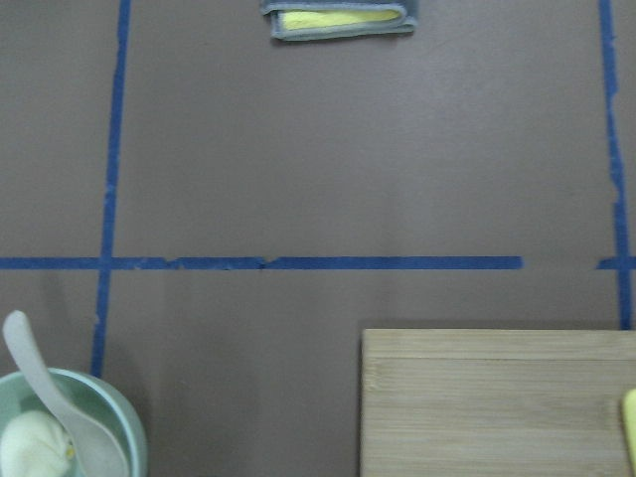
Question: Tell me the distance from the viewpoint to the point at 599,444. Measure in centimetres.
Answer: approximately 31.6 centimetres

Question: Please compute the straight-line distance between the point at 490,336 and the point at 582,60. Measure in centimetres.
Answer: approximately 23.6 centimetres

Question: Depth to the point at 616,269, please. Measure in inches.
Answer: approximately 13.7 inches

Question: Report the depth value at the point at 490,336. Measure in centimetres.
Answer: approximately 33.3 centimetres

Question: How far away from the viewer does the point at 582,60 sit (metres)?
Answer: approximately 0.371 metres

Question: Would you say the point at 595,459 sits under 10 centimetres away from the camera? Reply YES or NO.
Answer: NO

